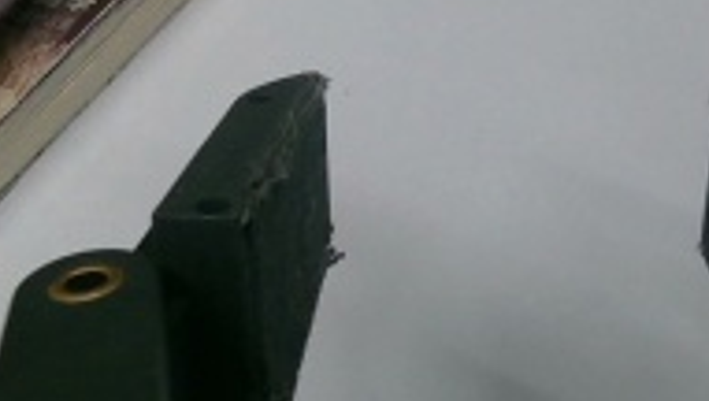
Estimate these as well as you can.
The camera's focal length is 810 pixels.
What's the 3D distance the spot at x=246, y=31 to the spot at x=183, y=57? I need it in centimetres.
1.6 centimetres

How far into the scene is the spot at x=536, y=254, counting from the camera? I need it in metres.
0.146 metres

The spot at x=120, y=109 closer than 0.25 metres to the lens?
yes

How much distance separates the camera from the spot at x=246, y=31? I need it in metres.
0.190 metres

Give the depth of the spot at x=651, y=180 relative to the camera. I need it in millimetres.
153 millimetres

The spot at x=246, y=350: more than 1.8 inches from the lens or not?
yes

